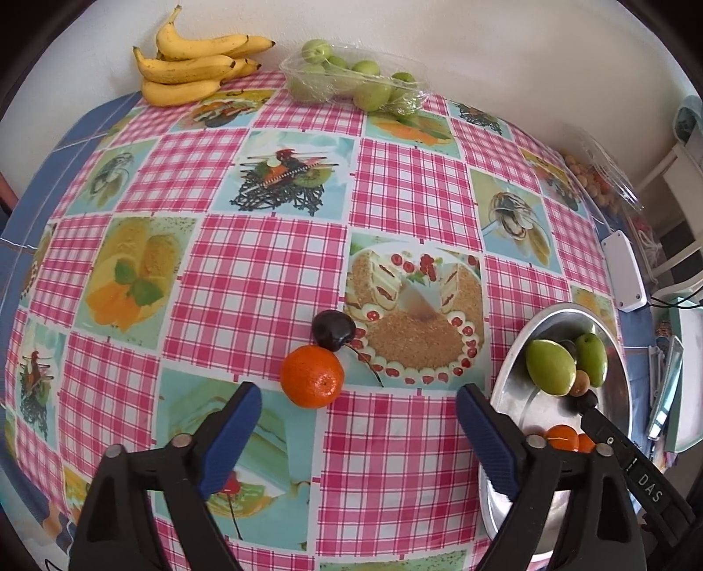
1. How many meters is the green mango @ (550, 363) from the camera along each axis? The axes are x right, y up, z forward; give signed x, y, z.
(0.147, -0.042, 0.163)
